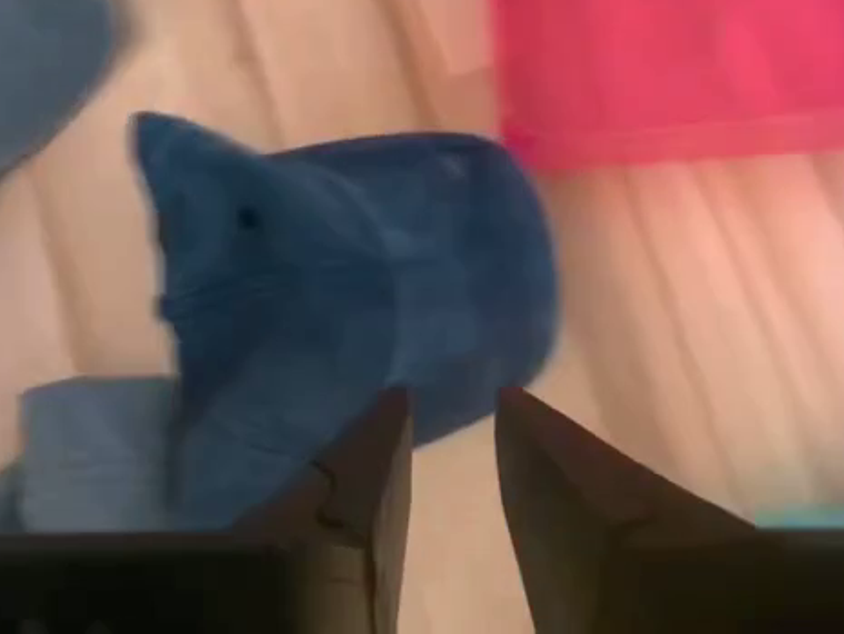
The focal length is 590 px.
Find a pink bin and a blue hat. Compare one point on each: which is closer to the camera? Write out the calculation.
Pink bin: at (663, 69), depth ≈ 30.6 cm
Blue hat: at (360, 267), depth ≈ 26.1 cm
Comparison: 26.1 < 30.6
Closer to the camera: blue hat
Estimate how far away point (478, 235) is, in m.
0.262
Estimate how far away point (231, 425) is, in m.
0.251
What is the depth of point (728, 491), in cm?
28.3
